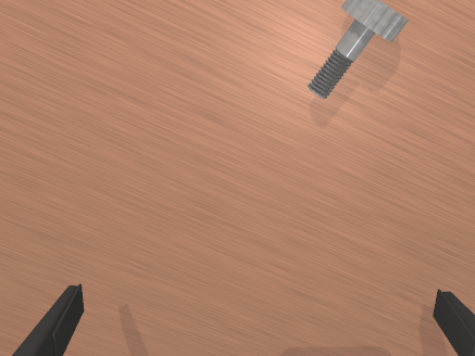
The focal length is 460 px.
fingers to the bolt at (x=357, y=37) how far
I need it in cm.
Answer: 7.7 centimeters.
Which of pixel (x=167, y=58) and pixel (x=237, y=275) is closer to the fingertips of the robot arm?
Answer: Pixel (x=237, y=275).
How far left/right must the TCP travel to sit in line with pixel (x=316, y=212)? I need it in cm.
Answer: Right: 1.8 centimeters.
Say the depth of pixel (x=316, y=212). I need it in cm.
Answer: 14.1 centimeters.
